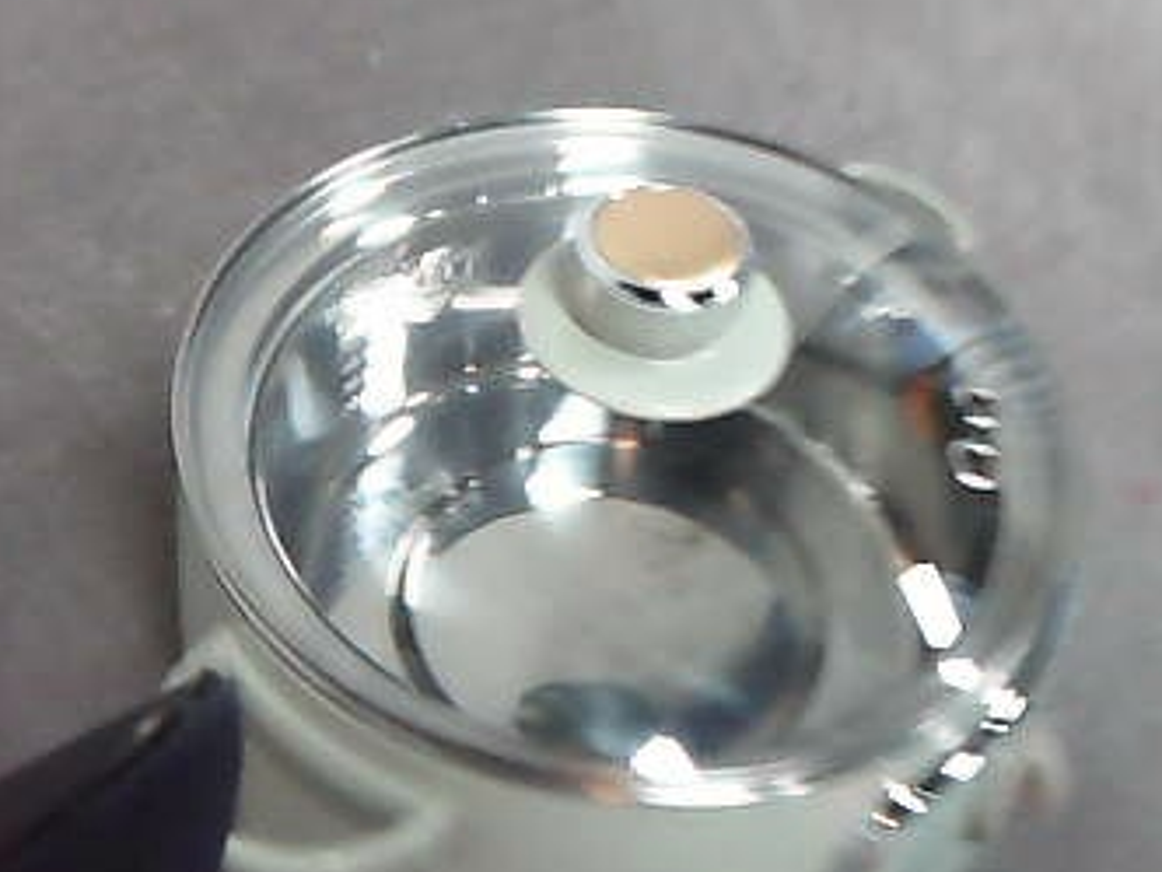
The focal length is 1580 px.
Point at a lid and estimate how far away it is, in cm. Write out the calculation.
Pixel: (565, 355)
Edge pixels: (188, 341), (1058, 567)
Apparent size = sqrt((1058 - 188)^2 + (567 - 341)^2) = 899 px
True size: about 23.5 cm
Depth = focal length * true size / apparent size = 1580 * 23.5 / 899 = 41.3 cm
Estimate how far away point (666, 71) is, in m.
0.773
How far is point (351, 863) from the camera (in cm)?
34.9
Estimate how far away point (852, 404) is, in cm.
51.3
